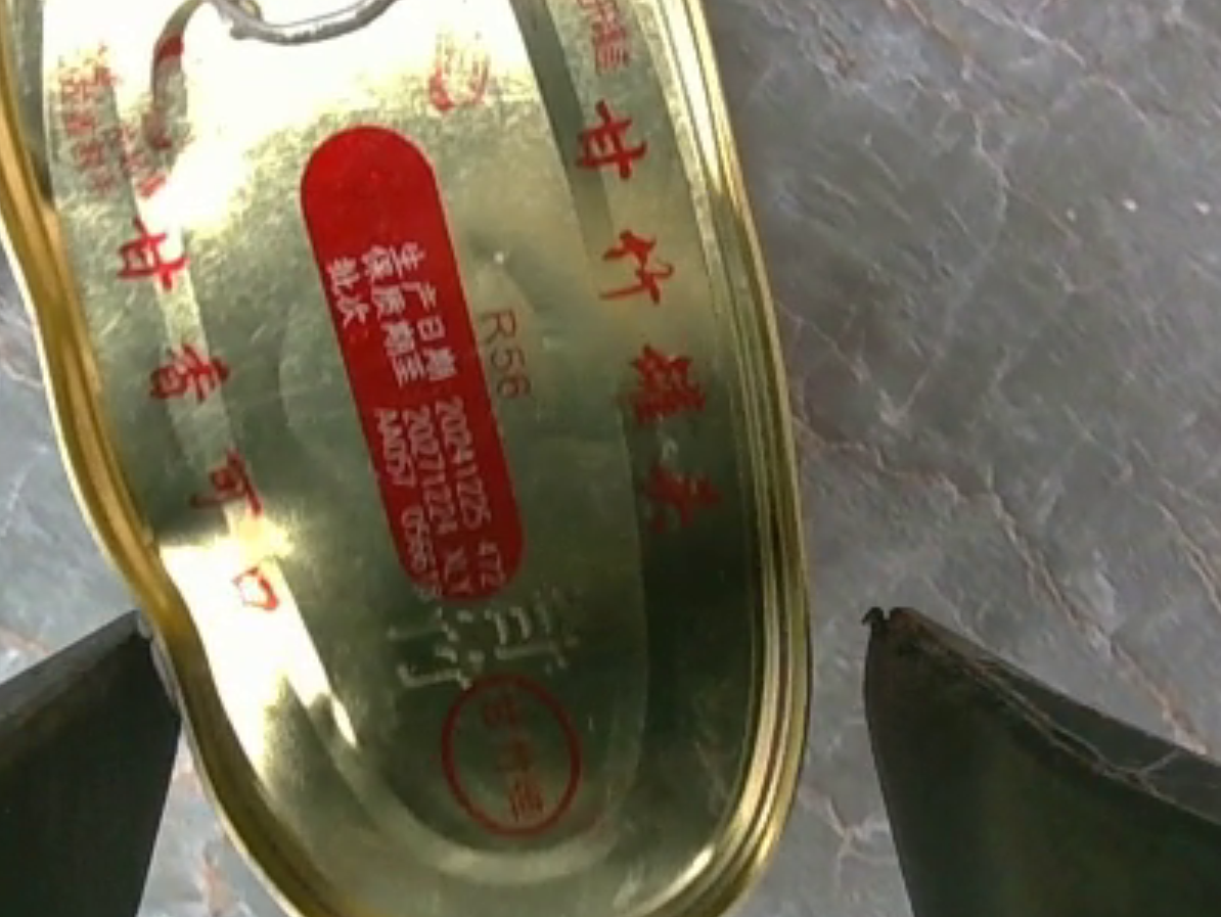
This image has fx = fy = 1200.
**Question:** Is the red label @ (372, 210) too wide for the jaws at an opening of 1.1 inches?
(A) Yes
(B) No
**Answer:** B

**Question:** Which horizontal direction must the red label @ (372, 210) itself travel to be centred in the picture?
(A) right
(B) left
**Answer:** A

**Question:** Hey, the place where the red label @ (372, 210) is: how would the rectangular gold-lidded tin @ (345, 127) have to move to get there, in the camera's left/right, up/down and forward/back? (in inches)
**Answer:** right by 0.1 inches, down by 0.3 inches and forward by 0.1 inches

